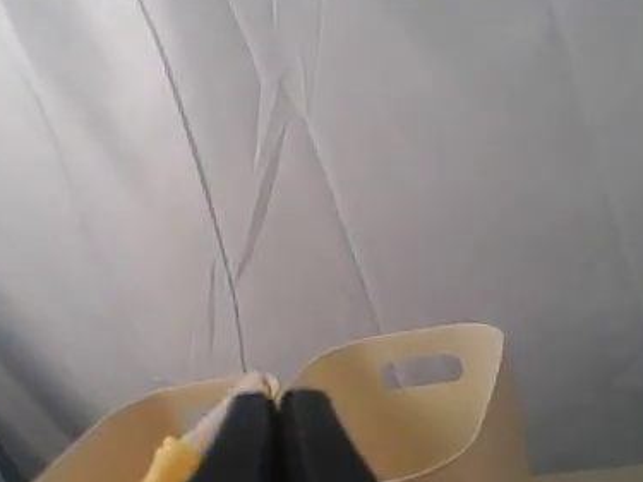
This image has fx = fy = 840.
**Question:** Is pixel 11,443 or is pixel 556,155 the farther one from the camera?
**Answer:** Pixel 11,443

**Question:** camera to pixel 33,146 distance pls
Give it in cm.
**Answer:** 93.5 cm

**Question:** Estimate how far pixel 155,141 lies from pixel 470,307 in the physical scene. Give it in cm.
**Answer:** 36.8 cm

